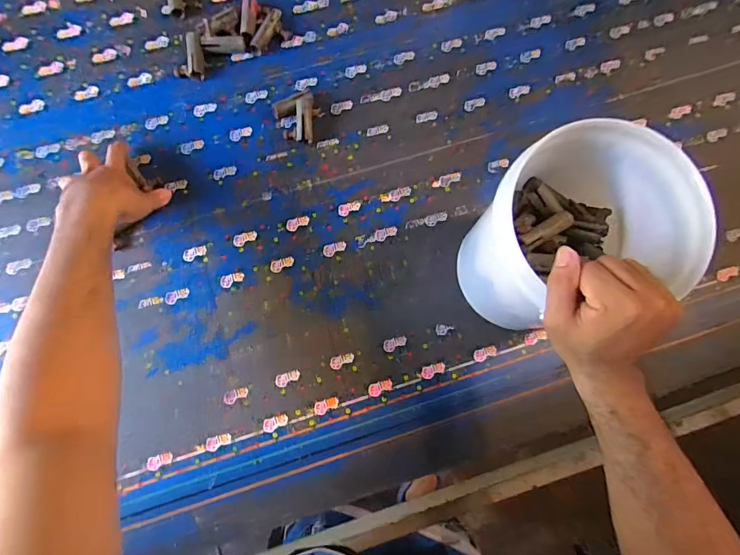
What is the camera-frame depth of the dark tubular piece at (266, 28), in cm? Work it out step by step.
Edges: (280, 10), (255, 53)
Real span parallel to the image plane ≈ 7.3 cm
Span in pixels = sqrt((280 - 255)^2 + (53 - 10)^2) = 50 px
Focal length ≈ 390 px
Distance from the camera = focal length * real span / span in pixels = 390 * 7.3 / 50 = 56.9 cm
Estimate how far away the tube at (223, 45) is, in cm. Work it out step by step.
Edges: (201, 44), (245, 44)
Real span parallel to the image plane ≈ 6.4 cm
Span in pixels = 245 - 201 = 44 px
Distance from the camera = focal length * real span / span in pixels = 390 * 6.4 / 44 = 56.7 cm
